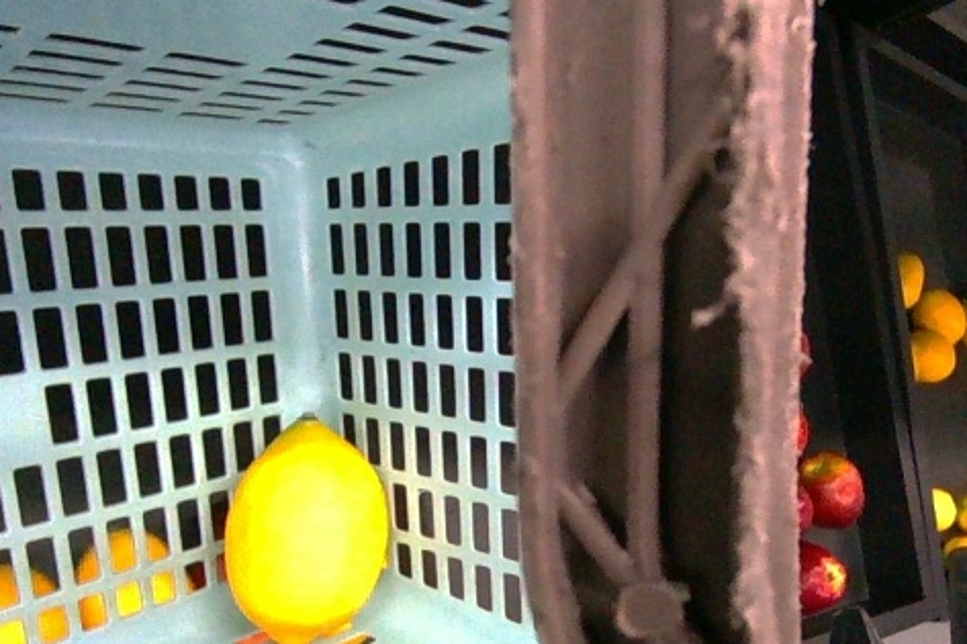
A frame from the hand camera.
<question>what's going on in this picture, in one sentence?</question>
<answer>a yellow lemon sits in the corner of a pale blue slotted plastic basket, with a rough greyish-brown upright piece in the foreground and red and orange-yellow fruit in dark displays off to the right.</answer>
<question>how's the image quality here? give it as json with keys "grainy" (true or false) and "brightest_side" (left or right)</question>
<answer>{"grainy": true, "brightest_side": "left"}</answer>
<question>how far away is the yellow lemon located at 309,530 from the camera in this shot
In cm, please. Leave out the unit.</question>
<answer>32.1</answer>
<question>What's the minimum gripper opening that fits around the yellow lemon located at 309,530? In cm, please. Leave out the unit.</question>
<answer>7.1</answer>
